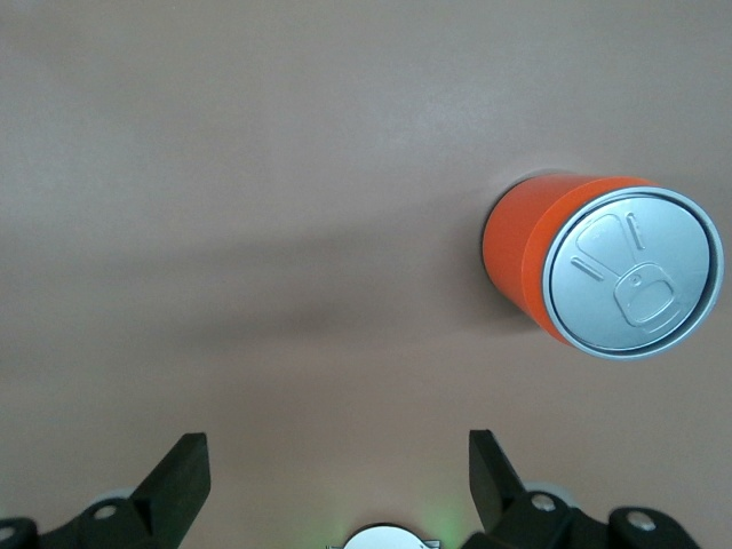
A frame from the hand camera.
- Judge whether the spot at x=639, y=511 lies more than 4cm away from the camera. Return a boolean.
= true
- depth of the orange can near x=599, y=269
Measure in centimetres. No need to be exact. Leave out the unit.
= 40
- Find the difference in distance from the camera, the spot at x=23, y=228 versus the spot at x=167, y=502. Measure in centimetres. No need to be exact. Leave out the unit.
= 49
